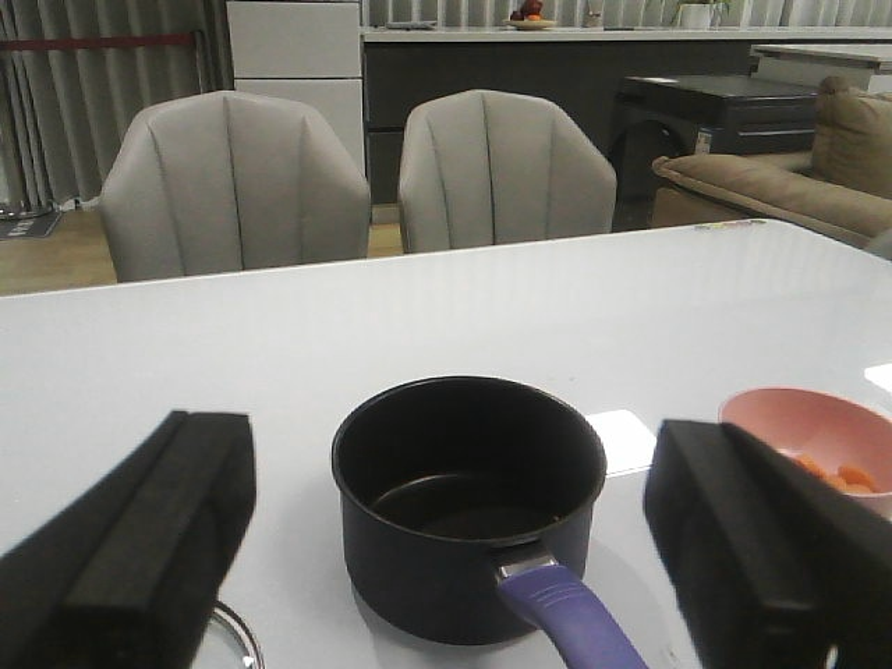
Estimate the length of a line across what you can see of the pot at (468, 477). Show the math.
True span ≈ 17.5 cm
Edge pixels: (450, 377), (500, 640)
Apparent span = √((500 - 450)² + (640 - 377)²) = 268 px
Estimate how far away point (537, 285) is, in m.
0.892
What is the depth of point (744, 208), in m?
1.687
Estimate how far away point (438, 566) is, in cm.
36.4
